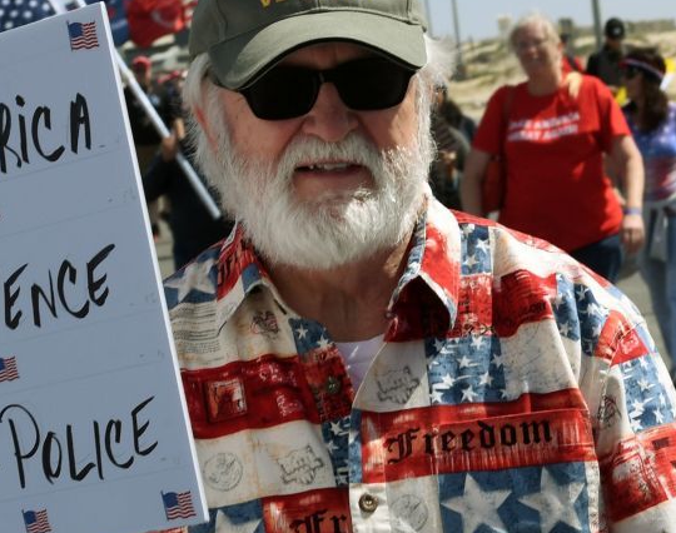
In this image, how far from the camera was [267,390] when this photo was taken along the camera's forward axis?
2395 mm

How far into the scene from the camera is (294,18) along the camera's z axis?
2.44 m

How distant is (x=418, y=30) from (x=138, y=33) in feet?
58.9

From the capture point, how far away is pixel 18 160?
2192 millimetres

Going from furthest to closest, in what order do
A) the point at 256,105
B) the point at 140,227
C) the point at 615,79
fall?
1. the point at 615,79
2. the point at 256,105
3. the point at 140,227

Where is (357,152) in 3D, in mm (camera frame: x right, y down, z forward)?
(27, -160, 2544)

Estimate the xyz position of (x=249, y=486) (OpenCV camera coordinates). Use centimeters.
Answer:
(-11, 29, 233)

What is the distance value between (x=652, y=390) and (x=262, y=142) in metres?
0.66

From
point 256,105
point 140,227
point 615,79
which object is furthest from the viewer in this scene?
point 615,79

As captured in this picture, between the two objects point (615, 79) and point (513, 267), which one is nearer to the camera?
point (513, 267)

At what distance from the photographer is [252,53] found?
2468 mm

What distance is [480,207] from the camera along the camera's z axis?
8.60 metres

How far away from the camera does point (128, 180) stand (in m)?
2.15

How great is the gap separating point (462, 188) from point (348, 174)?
20.5 feet

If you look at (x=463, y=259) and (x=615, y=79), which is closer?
(x=463, y=259)

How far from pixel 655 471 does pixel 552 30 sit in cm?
624

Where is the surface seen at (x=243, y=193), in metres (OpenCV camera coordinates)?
(-0.14, -0.11, 2.61)

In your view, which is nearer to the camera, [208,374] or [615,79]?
[208,374]

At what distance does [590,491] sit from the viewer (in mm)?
2284

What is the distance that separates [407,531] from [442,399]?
177 millimetres

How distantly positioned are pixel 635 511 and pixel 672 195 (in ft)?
25.5

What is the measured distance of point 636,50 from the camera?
10042 millimetres

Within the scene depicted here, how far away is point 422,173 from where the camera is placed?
2589 mm
